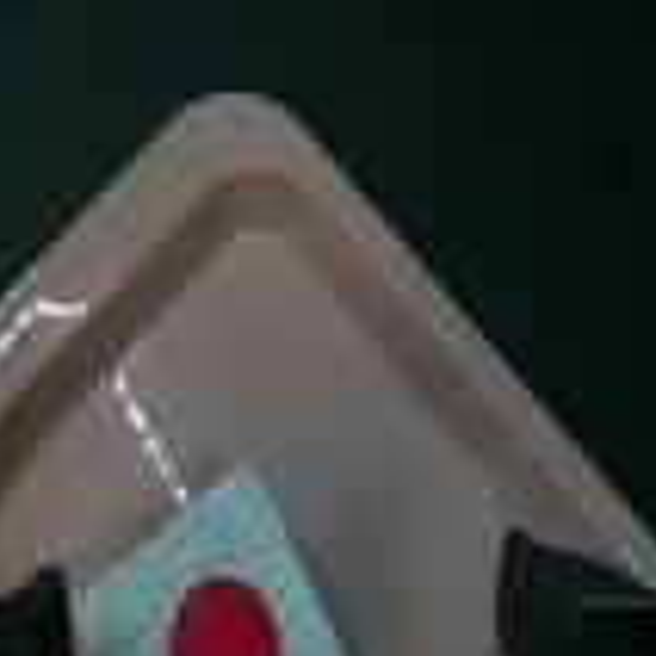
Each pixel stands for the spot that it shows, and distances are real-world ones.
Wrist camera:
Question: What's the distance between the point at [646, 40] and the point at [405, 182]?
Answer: Approximately 0.060m.

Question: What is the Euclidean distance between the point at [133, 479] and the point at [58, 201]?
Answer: Approximately 0.043m.

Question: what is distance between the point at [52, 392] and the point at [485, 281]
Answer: Looks like 0.088m.

